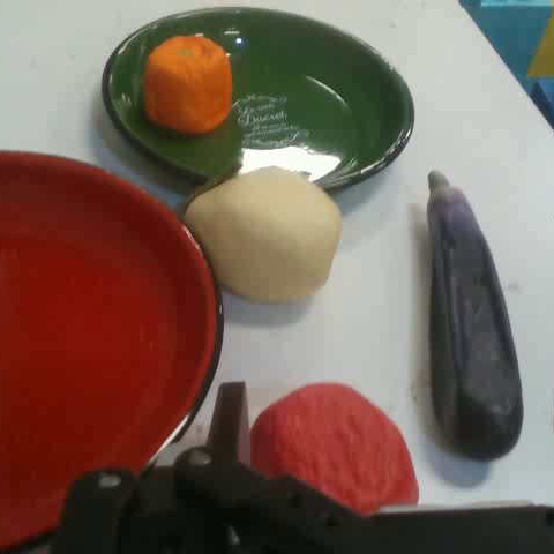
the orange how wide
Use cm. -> 6.1cm
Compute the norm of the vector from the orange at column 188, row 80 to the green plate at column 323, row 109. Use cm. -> 12.1cm
